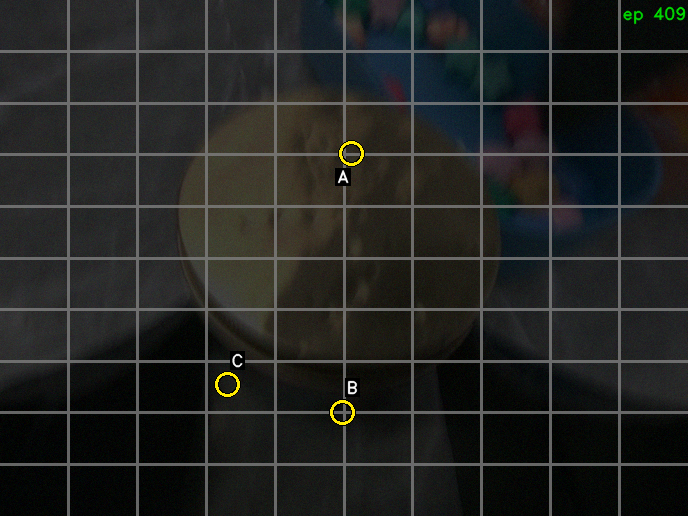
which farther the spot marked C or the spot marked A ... spot marked C
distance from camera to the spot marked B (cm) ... 14.5
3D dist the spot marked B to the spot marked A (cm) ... 8.7
